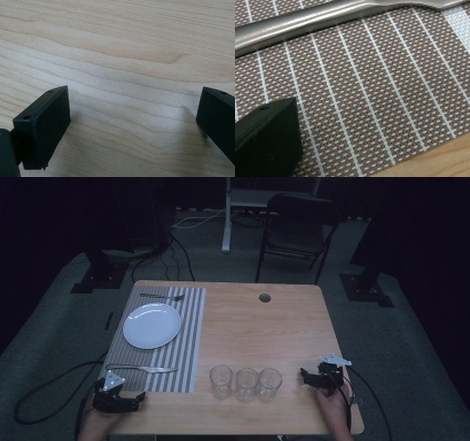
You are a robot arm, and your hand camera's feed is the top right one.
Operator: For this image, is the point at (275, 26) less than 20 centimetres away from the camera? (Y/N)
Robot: Y
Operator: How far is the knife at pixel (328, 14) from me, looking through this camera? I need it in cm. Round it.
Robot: About 12 centimetres
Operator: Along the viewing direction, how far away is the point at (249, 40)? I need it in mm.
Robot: About 122 millimetres
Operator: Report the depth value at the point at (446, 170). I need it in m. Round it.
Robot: About 0.09 metres
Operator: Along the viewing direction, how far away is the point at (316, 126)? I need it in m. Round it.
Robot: About 0.10 metres
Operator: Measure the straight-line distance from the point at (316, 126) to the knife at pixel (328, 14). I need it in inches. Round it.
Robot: About 2 inches
